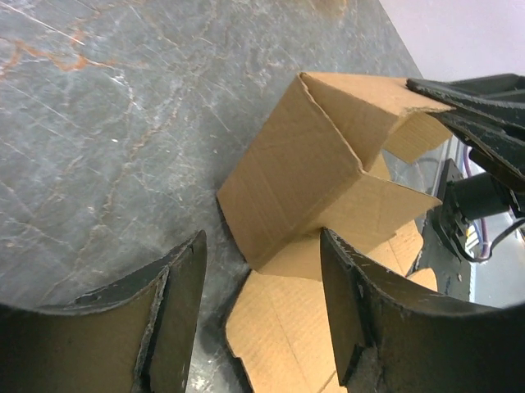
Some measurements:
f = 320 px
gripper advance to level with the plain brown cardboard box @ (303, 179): 16 millimeters
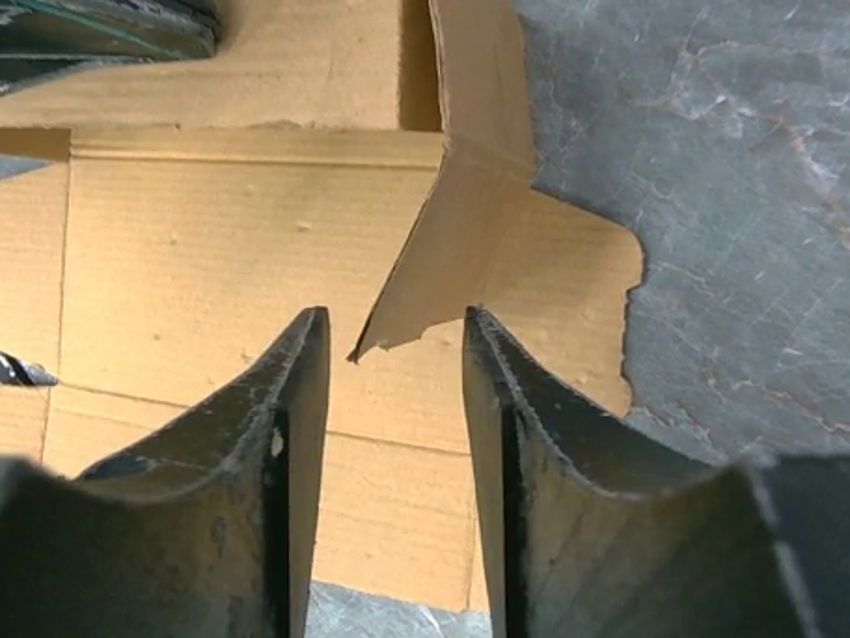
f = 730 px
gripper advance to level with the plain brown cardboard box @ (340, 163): 95 millimeters
